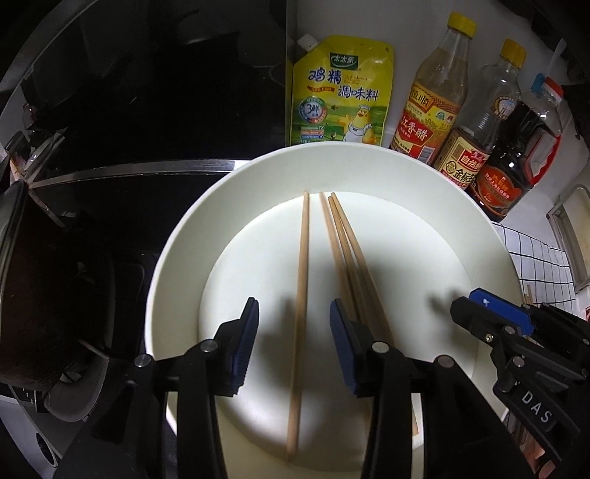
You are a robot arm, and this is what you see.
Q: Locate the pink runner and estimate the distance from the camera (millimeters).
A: I'd need a view that shows the pink runner, and this one doesn't.
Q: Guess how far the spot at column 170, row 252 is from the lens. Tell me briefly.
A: Depth: 129 millimetres.
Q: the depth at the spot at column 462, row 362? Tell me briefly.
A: Estimated at 146 millimetres.
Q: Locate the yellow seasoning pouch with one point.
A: column 339, row 96
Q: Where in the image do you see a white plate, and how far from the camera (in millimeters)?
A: column 424, row 206, 204 millimetres
